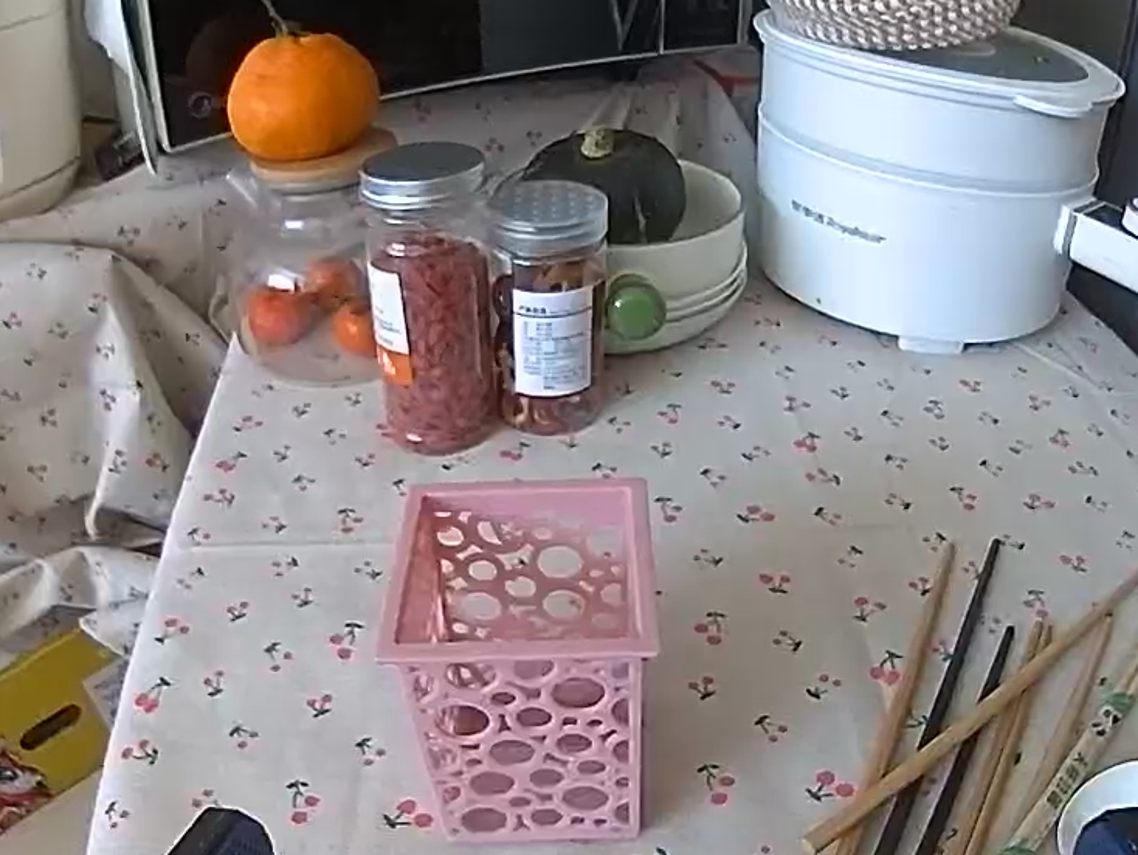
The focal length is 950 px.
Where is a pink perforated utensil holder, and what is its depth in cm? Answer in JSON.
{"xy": [521, 595], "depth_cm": 33.1}
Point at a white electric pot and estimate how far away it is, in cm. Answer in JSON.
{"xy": [926, 188], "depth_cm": 49.6}
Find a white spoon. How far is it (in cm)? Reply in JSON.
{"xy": [1134, 784], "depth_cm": 32.0}
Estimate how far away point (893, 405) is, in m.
0.534
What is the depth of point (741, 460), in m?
0.488
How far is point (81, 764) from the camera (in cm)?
64.8
